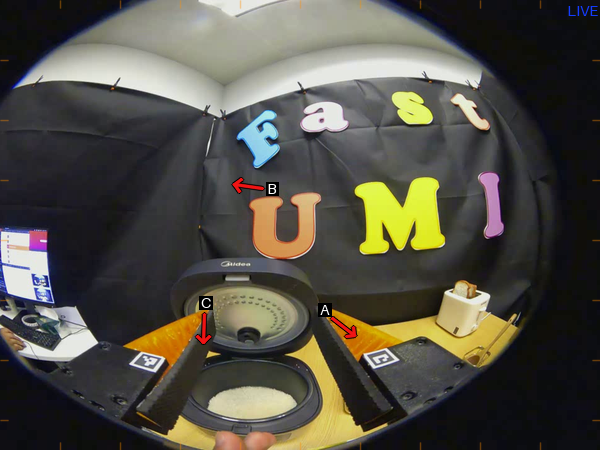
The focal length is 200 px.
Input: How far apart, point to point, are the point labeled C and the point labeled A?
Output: 9.6 cm
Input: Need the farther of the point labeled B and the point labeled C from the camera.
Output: the point labeled B
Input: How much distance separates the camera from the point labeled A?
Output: 10.1 cm
